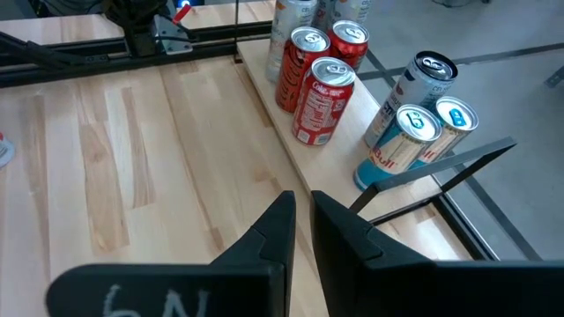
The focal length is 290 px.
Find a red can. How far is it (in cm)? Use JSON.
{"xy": [308, 43], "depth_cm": 38.3}
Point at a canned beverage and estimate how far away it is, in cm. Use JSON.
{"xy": [326, 92], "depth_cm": 35.1}
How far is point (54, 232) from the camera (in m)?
0.359
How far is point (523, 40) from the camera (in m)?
2.568
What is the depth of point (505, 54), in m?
2.392
